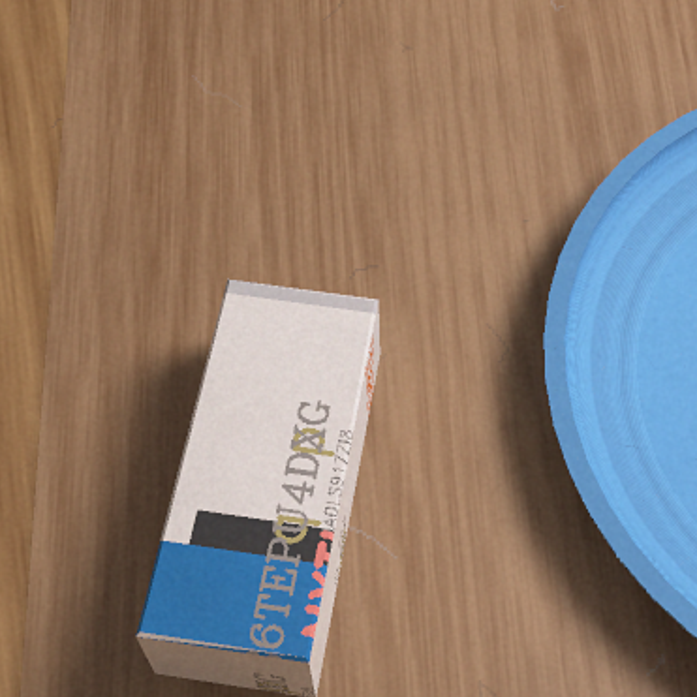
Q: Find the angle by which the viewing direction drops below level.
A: 62°
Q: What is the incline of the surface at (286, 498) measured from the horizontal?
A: 0°
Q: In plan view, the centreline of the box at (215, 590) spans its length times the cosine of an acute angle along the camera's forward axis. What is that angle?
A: 14°
